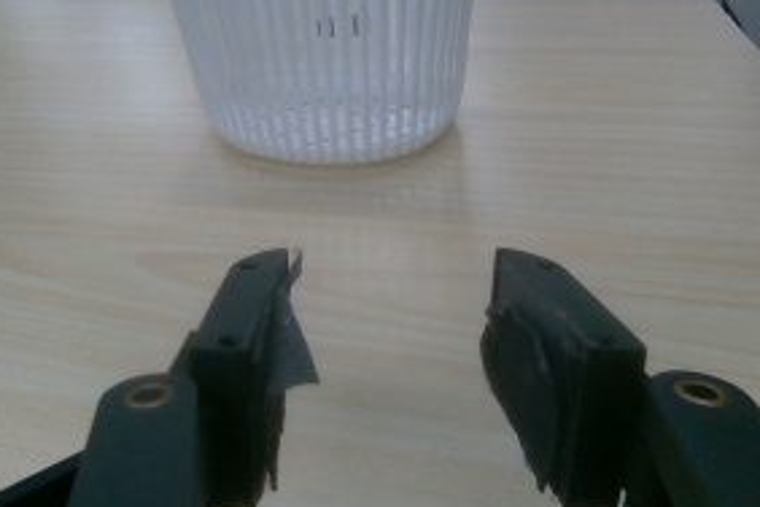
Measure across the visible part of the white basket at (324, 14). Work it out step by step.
Real size ~ 14.1 cm
Opposite edges: (187, 48), (464, 48)
Size in pixels = 464 - 187 = 277 px
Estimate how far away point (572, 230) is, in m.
0.26
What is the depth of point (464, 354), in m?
0.21
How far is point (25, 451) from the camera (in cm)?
18.7
